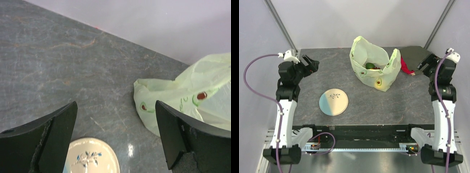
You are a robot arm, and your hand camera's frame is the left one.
Moving straight along its axis, the tool tip reaches the level of the bag at (180, 95) after 116 millimetres.
Measured from the fingertips, the plate at (92, 158) is 334 millimetres away.
Seen from the wrist camera, the bag at (180, 95) is offset from the fingertips by 151 millimetres to the right.
